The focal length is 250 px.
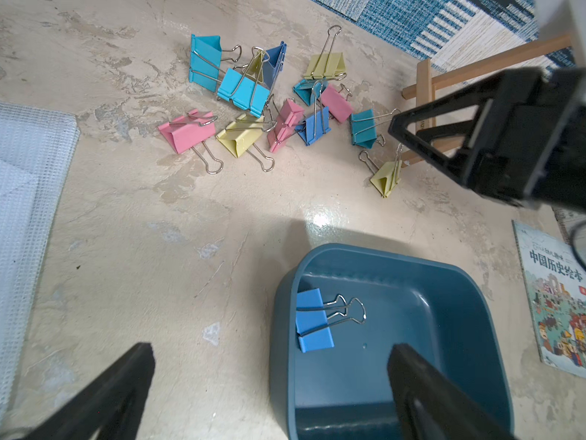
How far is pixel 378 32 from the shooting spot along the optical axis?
525 mm

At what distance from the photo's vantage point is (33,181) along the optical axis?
0.600 ft

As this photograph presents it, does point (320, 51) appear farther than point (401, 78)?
No

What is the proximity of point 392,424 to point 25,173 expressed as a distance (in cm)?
39.4

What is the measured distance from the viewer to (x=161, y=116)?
0.250 meters

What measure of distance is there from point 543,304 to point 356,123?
1.406 feet

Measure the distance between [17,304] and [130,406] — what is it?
0.160m

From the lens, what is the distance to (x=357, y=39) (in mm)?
467

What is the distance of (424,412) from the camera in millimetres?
84

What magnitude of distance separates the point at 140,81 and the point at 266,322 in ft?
0.878

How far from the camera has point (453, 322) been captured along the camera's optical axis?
0.309 meters

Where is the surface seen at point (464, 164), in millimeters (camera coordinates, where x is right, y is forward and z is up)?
(113, 173, 35)

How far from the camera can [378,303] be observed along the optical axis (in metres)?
0.300

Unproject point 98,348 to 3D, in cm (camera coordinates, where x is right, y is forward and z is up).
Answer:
(-14.5, 17.6, -9.0)

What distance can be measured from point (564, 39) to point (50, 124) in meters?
0.602

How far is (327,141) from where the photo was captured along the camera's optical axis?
349 mm

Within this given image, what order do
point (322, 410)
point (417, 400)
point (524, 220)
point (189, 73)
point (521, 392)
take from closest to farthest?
point (417, 400) → point (322, 410) → point (189, 73) → point (521, 392) → point (524, 220)

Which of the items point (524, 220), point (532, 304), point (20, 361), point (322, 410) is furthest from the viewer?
point (524, 220)

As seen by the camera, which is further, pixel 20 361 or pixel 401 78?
pixel 401 78

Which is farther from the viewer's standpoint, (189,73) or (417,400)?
(189,73)

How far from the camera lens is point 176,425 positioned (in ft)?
0.606

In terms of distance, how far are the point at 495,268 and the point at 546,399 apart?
0.173m

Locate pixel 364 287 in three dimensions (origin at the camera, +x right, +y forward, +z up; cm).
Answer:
(8.1, 29.8, -7.3)
